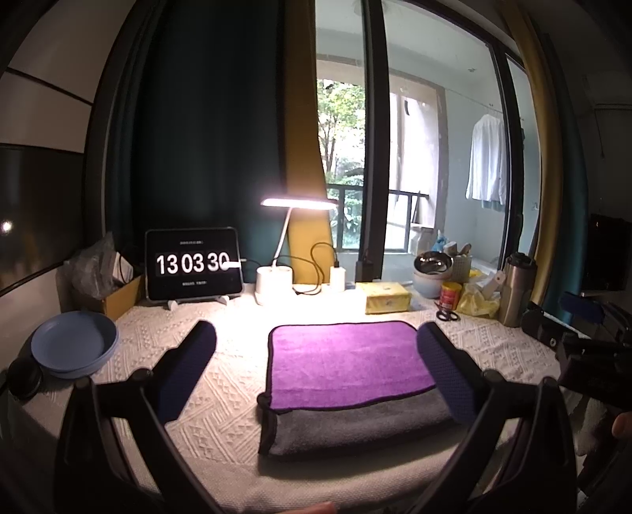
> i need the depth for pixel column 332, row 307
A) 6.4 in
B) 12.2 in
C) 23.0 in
C
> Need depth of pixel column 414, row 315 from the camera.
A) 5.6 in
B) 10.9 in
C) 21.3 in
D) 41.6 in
C
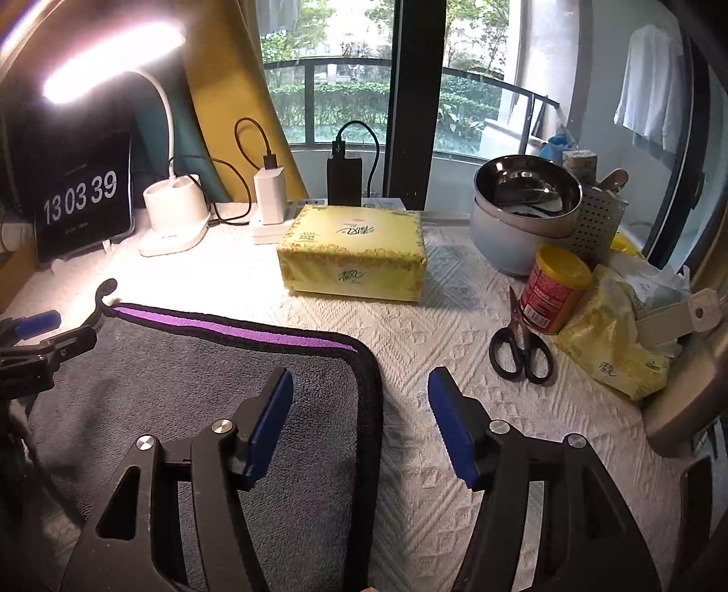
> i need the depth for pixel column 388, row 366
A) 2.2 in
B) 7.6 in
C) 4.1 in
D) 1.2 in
B
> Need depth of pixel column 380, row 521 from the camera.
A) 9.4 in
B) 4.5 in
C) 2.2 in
B
